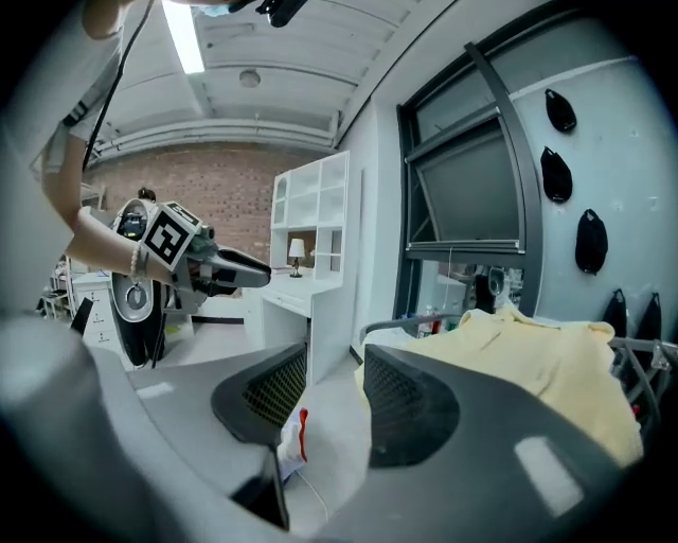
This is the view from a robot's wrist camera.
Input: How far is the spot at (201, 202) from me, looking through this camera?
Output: ~5.5 ft
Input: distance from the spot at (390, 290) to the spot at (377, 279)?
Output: ~0.5 ft
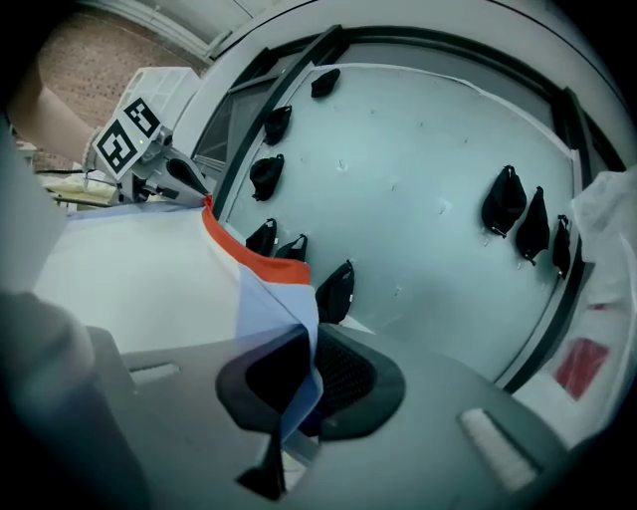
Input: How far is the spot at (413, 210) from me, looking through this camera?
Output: ~1.4 ft
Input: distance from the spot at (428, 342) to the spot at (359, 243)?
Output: ~1.4 ft
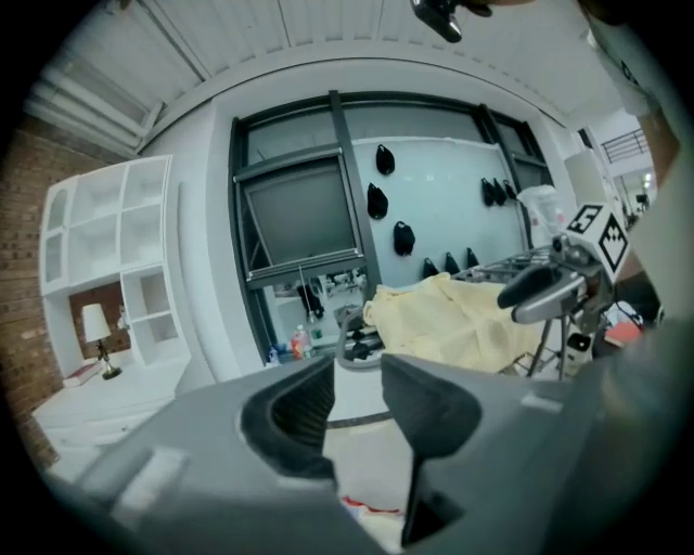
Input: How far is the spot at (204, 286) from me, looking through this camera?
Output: ~2.5 ft
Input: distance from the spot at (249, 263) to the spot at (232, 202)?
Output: ~1.6 ft
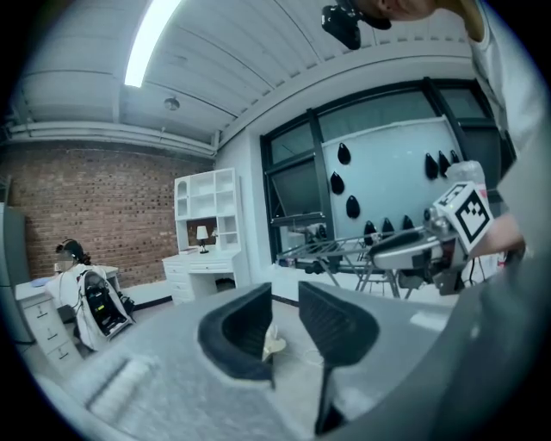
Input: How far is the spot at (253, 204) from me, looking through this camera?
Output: ~5.9 ft
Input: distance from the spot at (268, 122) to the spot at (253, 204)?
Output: ~4.3 ft
